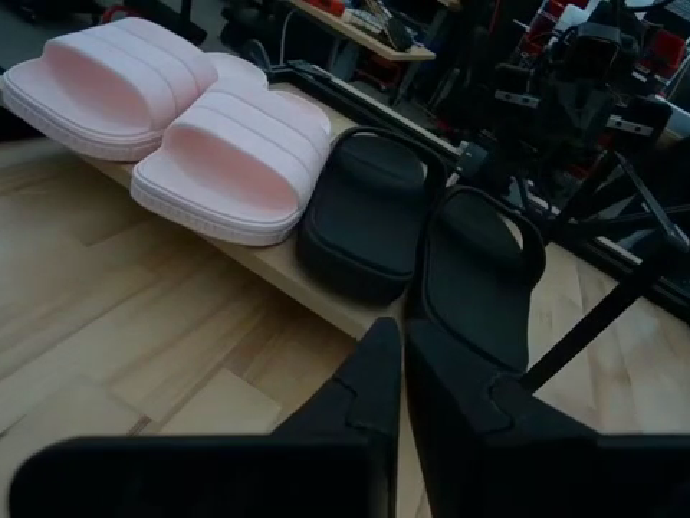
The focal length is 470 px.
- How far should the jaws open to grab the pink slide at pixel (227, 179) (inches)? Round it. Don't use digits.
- Four inches.
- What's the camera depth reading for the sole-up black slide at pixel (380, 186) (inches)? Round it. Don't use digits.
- Fifteen inches.
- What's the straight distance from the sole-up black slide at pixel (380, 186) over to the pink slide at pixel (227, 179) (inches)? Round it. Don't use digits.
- Five inches.
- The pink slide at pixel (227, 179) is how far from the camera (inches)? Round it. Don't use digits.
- Eleven inches.
